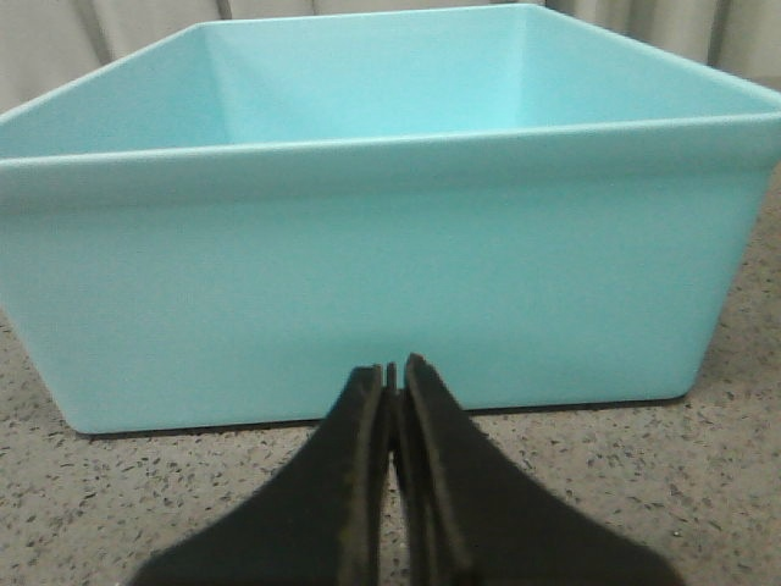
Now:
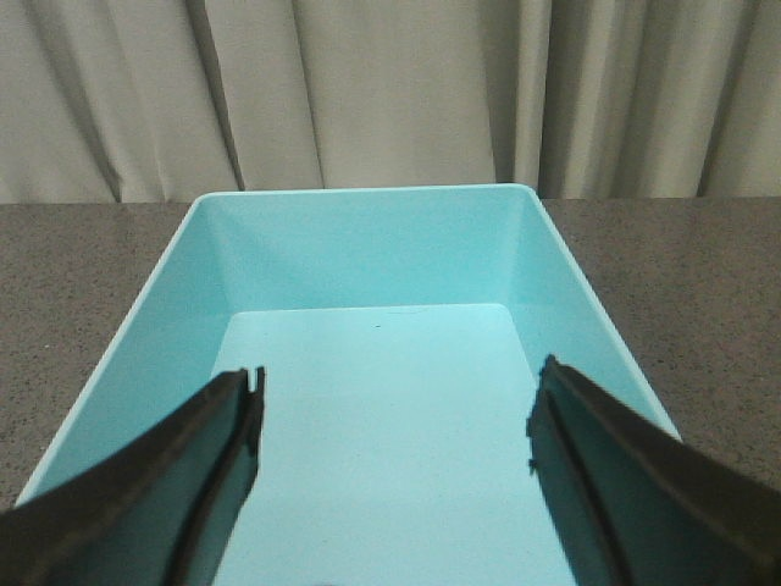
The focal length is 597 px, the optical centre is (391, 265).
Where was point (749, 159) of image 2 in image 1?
[754, 42]
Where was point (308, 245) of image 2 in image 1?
[307, 79]
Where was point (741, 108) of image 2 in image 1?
out of view
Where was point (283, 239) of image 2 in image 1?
[282, 72]
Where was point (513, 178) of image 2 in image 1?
hidden
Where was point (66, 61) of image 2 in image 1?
out of view
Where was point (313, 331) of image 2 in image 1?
hidden
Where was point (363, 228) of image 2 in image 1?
[362, 58]
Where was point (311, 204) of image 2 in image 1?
[310, 30]
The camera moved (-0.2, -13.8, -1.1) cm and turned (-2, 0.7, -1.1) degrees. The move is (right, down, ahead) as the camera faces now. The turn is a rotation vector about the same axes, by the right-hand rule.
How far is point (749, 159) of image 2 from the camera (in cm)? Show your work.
Match in image 1: (754, 42)
Lens distortion: small
With the camera's turn undone = (754, 42) rotated by (2, -0.7, 1.1) degrees = (753, 27)
Disparity in y = 27 - 159 = -132 px
Pixels from centre = 27 - 265 = -238 px
Depth = (focal length * move down - pixels from centre * move ahead) / disparity = (597 * (-13.8) - (-238) * (-1.1)) / (-132) = (-8238.6 - 261.8) / (-132) = -8500.4 / (-132) = 64.4 cm
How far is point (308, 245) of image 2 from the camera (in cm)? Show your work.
Match in image 1: (307, 79)
Lens distortion: small
With the camera's turn undone = (307, 79) rotated by (2, -0.7, 1.1) degrees = (302, 54)
Disparity in y = 54 - 245 = -191 px
Pixels from centre = 54 - 265 = -211 px
Depth = (focal length * move down - pixels from centre * move ahead) / disparity = (597 * (-13.8) - (-211) * (-1.1)) / (-191) = (-8238.6 - 232.1) / (-191) = -8470.7 / (-191) = 44.3 cm
